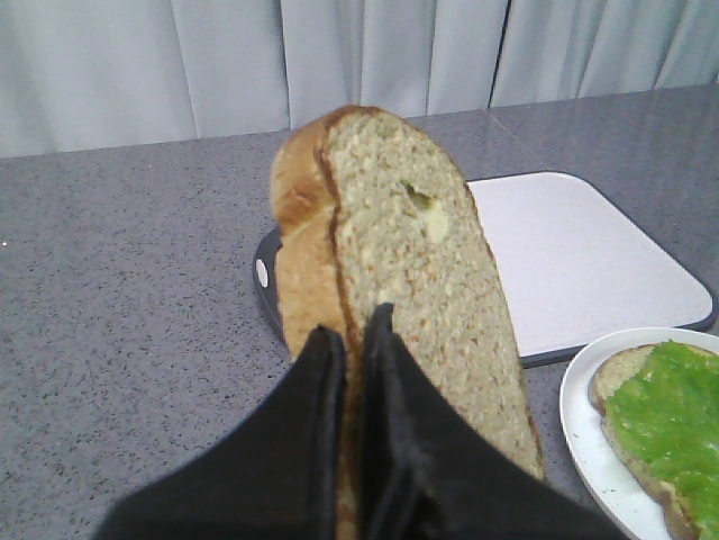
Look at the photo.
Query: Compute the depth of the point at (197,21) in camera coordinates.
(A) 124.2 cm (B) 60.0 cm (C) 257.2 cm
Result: (B)
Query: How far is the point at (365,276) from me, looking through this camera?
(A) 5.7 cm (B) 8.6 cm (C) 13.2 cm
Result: (C)
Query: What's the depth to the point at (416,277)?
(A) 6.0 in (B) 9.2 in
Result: (A)
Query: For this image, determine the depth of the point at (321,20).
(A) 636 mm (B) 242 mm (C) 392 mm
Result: (A)
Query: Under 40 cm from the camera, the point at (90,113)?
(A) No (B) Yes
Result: (A)
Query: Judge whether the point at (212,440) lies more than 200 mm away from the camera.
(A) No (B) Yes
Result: (B)
